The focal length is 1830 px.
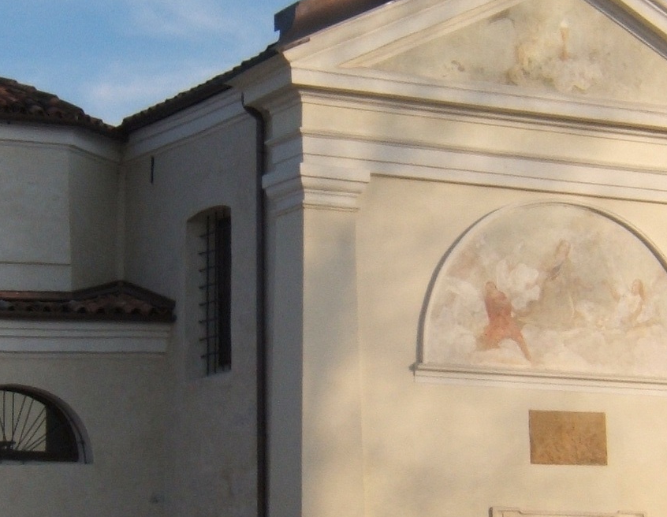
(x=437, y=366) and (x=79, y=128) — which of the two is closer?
(x=437, y=366)

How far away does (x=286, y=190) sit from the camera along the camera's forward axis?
14612mm

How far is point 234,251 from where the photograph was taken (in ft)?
50.7

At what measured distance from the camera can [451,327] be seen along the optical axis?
15.0 meters

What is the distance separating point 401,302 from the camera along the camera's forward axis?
1480 centimetres

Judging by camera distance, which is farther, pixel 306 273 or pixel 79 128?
pixel 79 128

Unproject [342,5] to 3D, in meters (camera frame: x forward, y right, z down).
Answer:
(15.09, 0.07, -2.06)

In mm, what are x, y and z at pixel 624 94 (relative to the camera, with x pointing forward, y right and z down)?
(16095, 2528, -1428)

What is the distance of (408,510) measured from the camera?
1446cm

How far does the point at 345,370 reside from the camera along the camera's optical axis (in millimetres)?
14324

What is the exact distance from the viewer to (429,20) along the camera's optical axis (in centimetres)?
1516

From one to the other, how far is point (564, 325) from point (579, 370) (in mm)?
405

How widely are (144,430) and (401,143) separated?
363cm

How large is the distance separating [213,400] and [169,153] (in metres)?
2.60

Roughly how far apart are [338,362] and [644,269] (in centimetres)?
320

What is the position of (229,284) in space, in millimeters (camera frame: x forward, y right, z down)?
(15835, -896, 222)

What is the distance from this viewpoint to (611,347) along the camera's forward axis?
1562cm

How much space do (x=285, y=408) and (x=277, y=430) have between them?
0.20m

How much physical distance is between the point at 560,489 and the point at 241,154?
3.87 m

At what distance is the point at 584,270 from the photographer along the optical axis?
51.3 feet
